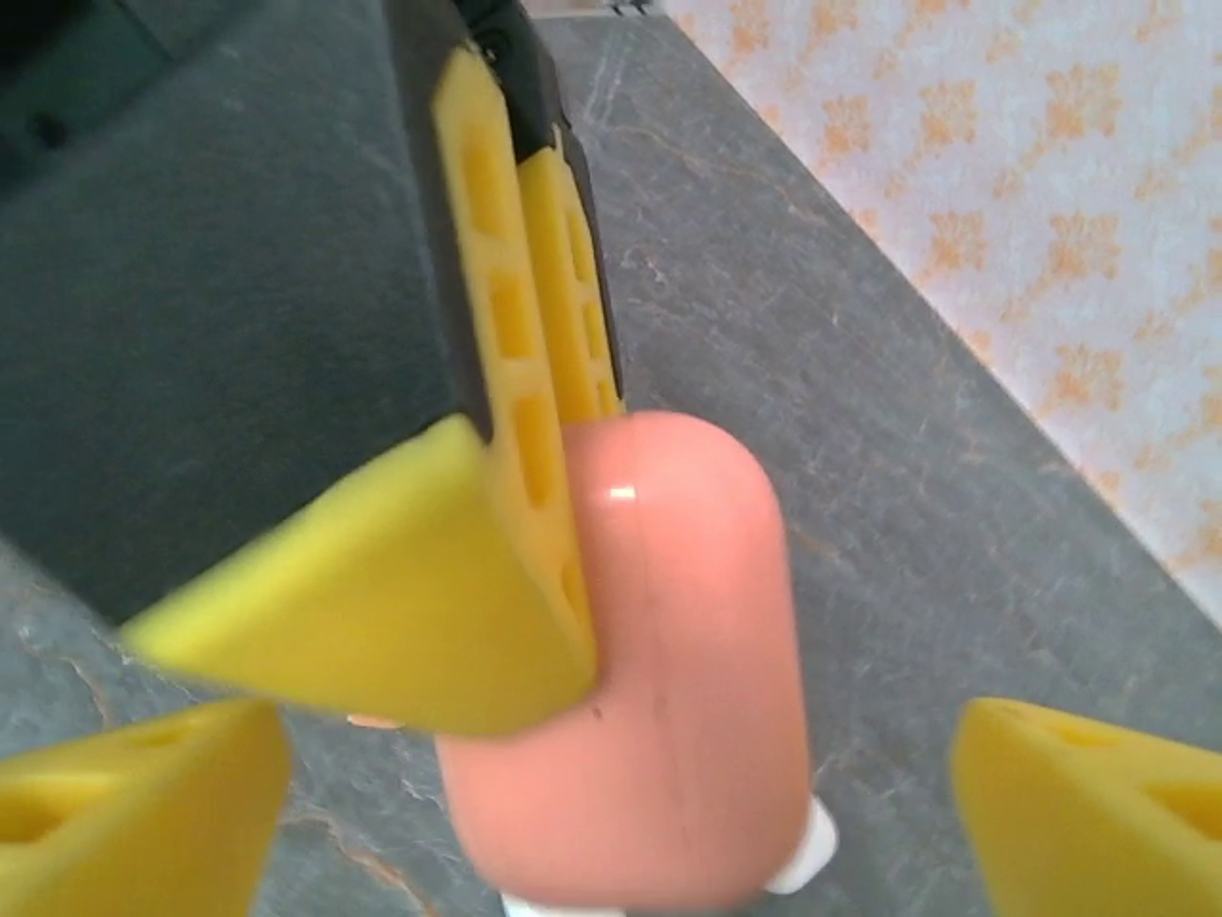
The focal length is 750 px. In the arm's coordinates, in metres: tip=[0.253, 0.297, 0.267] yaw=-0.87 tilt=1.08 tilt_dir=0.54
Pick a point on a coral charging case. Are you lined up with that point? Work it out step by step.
Coral charging case: pixel (667, 650)
Going straight down, the gripper lands at: (621, 733)
Gap right in the image ≈ -0.002 m
Gap up in the image ≈ 0.003 m
Image right, in the arm's axes = (cos(yaw), sin(yaw)) = (cos(-0.87), sin(-0.87)) = (0.645, -0.764)
Image up, in the arm's axes = (-sin(yaw), cos(yaw)) = (0.764, 0.645)
Move = gap right * image right + gap up * image up = -0.002 * (0.645, -0.764) + 0.003 * (0.764, 0.645) = (0.001, 0.003) m
Target = tip + move = (0.253, 0.297) + (0.001, 0.003) = (0.254, 0.300) m
Distance to move = sqrt(0.001^2 + 0.003^2) = 0.003 m
Lined up (within 0.02 m)? 0.003 < 0.02, so yes
